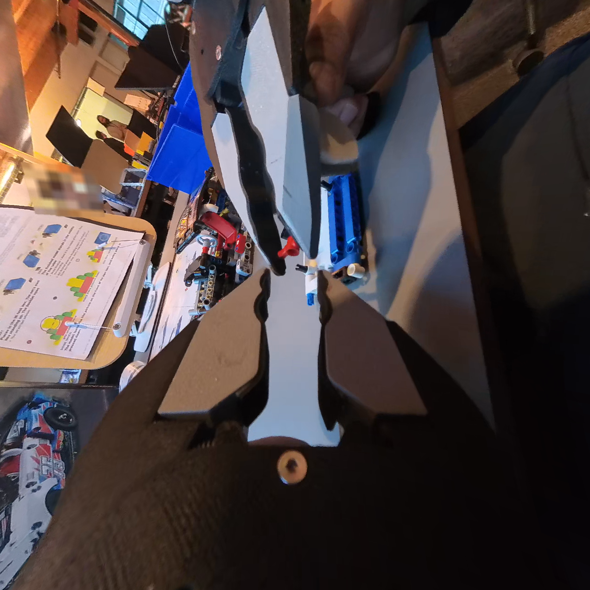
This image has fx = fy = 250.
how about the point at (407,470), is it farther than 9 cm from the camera no
